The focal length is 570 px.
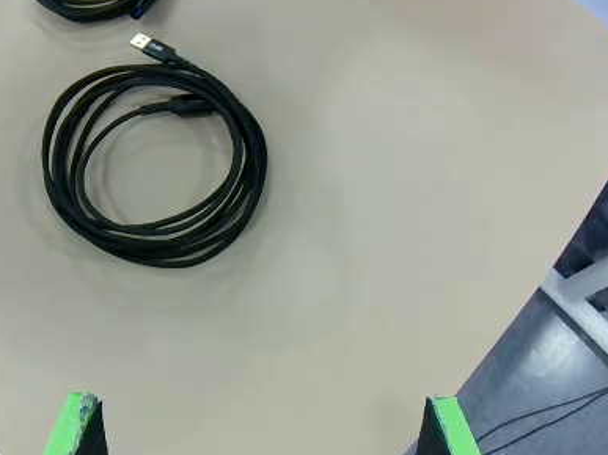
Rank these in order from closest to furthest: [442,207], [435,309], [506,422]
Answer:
[435,309] < [442,207] < [506,422]

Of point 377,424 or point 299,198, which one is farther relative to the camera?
point 299,198

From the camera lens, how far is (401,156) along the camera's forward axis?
1.320 ft

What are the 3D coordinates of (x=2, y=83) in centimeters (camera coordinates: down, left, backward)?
(-12.0, 24.4, -40.8)

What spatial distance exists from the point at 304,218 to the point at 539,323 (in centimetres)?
112.0

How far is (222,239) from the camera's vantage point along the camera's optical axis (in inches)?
14.40

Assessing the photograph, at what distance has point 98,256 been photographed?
0.367 m

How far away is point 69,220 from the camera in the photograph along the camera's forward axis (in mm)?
360

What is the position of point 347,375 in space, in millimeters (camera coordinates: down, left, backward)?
(94, -29, -351)

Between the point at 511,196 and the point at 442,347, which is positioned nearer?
the point at 442,347

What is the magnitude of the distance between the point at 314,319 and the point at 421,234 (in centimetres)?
9.4

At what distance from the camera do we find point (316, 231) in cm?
38.0

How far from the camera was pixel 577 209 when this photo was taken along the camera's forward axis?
1.307 ft

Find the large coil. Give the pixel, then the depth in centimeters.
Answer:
(252, 176), 37.8 centimeters

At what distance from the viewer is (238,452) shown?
332 millimetres

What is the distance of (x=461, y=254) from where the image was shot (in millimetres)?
381

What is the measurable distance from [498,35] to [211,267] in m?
0.305

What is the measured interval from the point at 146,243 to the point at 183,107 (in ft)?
0.346
